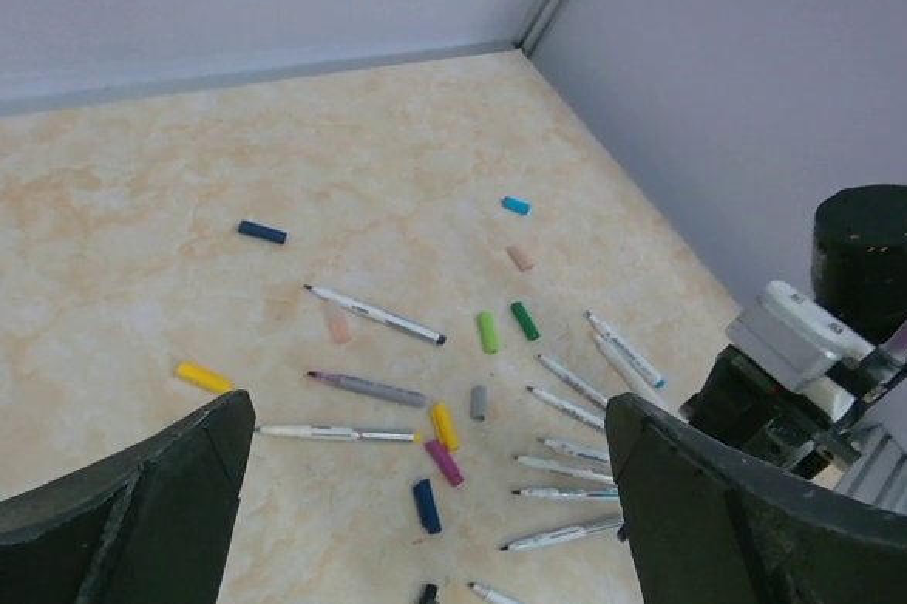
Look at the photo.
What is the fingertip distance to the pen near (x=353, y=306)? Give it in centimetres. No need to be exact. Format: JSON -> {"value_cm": 39}
